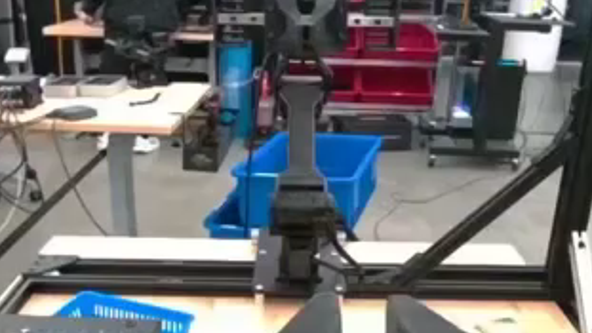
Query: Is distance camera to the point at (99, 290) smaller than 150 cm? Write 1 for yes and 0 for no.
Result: 1
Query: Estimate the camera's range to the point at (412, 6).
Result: 419 cm
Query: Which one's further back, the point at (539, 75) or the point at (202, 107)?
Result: the point at (539, 75)
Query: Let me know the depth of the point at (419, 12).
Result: 417 cm
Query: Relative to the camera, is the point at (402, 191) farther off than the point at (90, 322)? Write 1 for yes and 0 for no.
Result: 1
